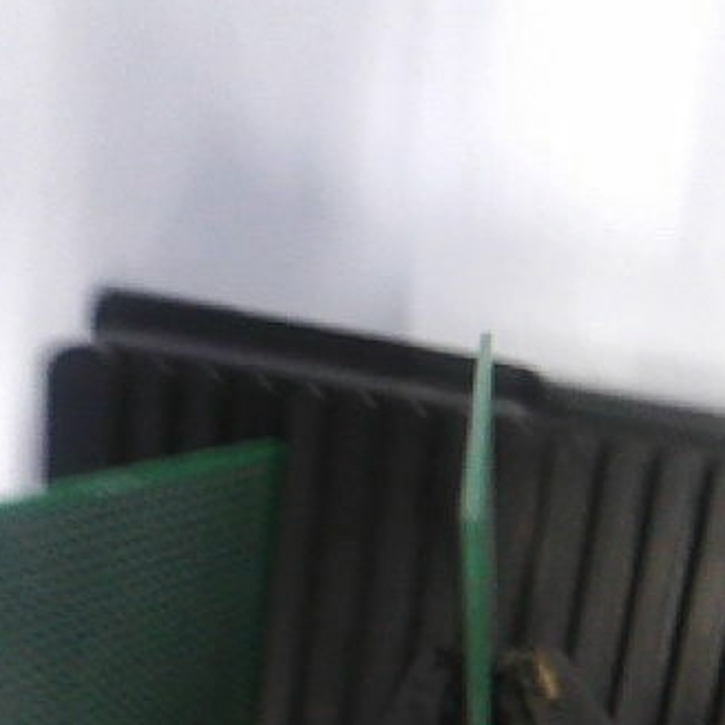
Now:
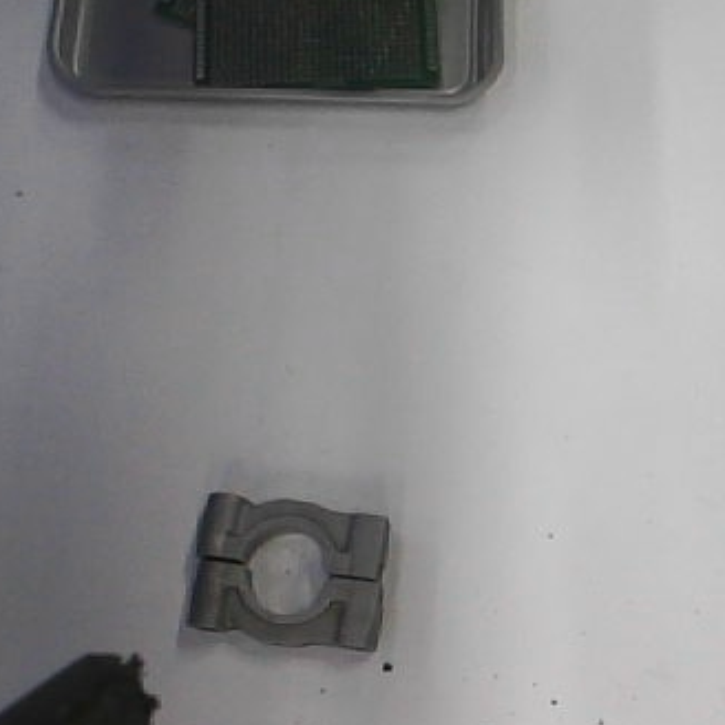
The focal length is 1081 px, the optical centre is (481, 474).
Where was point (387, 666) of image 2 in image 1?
out of view
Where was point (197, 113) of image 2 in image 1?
out of view
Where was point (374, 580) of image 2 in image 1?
out of view
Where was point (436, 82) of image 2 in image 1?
out of view
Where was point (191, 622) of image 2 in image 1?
out of view
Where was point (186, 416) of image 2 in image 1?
out of view
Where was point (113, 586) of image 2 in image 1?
out of view
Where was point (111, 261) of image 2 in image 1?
out of view
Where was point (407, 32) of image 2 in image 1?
out of view
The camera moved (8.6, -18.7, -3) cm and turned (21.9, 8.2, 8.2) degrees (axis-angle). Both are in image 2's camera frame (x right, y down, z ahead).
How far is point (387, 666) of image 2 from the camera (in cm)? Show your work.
Same point in image 1: out of view, so can't triangulate
Estimated depth: about 30.5 cm
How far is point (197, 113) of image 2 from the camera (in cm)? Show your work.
Same point in image 1: out of view, so can't triangulate
Estimated depth: about 35.3 cm
